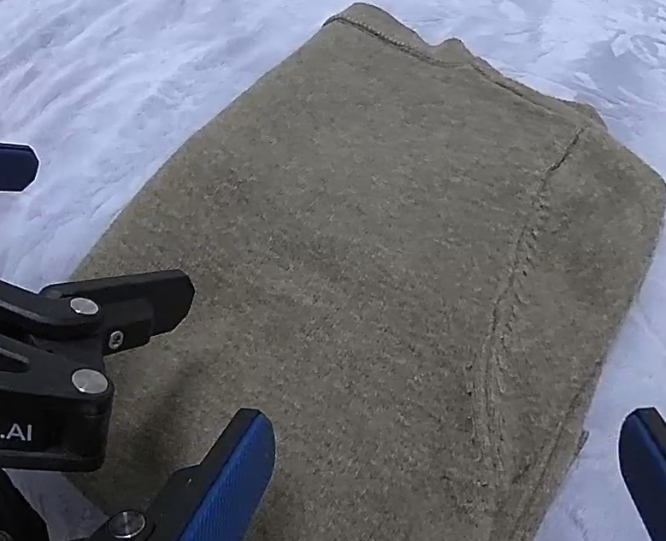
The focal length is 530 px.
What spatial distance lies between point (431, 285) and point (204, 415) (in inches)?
3.78

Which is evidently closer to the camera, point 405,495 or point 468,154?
point 405,495

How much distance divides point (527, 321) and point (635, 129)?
173 mm

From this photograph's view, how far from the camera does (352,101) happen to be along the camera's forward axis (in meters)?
0.255

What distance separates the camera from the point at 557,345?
17.3 centimetres

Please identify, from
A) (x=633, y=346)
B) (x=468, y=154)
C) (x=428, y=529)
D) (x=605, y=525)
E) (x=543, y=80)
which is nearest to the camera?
(x=428, y=529)

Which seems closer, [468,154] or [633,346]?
[633,346]

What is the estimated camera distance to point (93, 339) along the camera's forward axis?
11.2 centimetres

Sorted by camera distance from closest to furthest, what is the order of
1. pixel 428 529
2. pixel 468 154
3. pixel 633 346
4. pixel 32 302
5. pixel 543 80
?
pixel 32 302
pixel 428 529
pixel 633 346
pixel 468 154
pixel 543 80

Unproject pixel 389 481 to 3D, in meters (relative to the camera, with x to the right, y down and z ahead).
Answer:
(0.016, 0.067, 0.157)

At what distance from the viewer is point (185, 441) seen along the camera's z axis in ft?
0.563

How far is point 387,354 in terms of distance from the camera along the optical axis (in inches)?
7.18

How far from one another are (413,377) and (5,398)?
13.2cm

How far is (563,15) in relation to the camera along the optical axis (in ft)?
1.083

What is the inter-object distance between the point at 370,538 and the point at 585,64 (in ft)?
1.019

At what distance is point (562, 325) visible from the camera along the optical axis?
7.02 inches

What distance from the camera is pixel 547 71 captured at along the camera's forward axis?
0.301m

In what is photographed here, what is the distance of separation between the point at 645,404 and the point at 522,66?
22.5 cm

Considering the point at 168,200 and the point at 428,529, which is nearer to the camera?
the point at 428,529

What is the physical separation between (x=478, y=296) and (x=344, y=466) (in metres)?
0.079

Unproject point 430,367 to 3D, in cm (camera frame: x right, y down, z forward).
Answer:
(3.3, 3.4, 17.8)

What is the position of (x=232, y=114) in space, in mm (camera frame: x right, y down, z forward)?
(-51, -75, 249)

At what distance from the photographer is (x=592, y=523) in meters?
0.167
